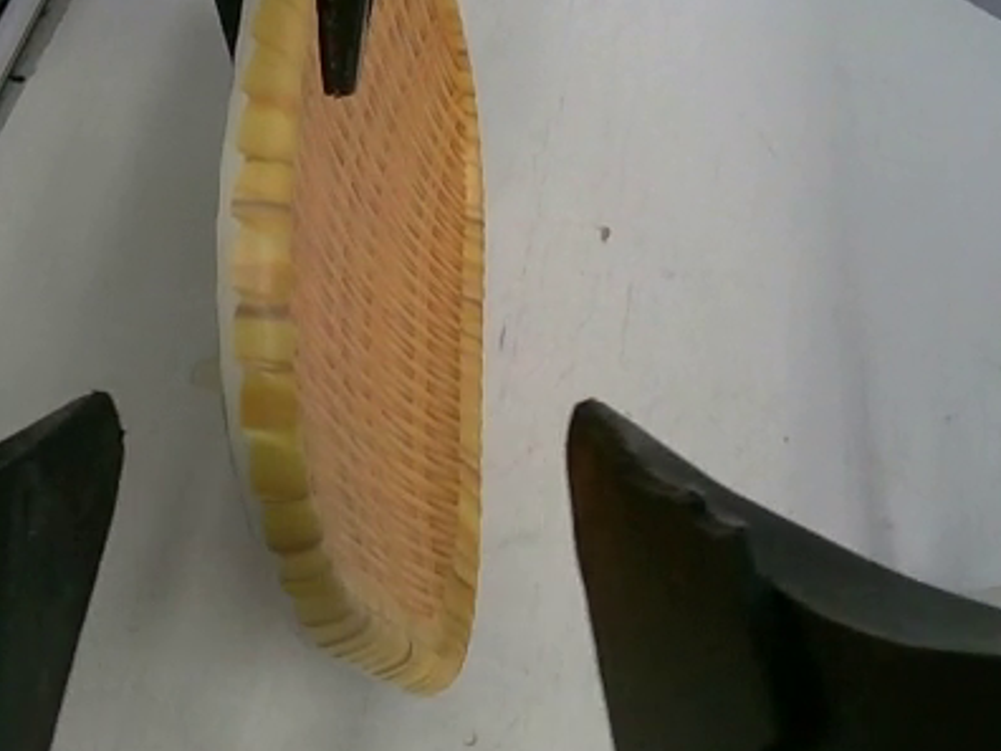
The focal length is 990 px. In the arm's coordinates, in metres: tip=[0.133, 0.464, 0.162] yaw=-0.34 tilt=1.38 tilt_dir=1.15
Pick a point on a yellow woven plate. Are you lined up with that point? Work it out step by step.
Yellow woven plate: at (350, 198)
Going straight down, the gripper lands at: (322, 440)
Error right in the image ~ 0.009 m
Error up in the image ~ 0.056 m
Image right, in the arm's axes = (cos(yaw), sin(yaw)) = (cos(-0.34), sin(-0.34)) = (0.943, -0.333)
Image up, in the arm's axes = (-sin(yaw), cos(yaw)) = (0.333, 0.943)
Move = error right * image right + error up * image up = 0.009 * (0.943, -0.333) + 0.056 * (0.333, 0.943) = (0.027, 0.050) m
Goal = tip + move = (0.133, 0.464) + (0.027, 0.050) = (0.160, 0.514) m
Distance to move = sqrt(0.027**2 + 0.050**2) = 0.057 m
Lined up (within 0.02 m)? 0.057 >= 0.02, so no
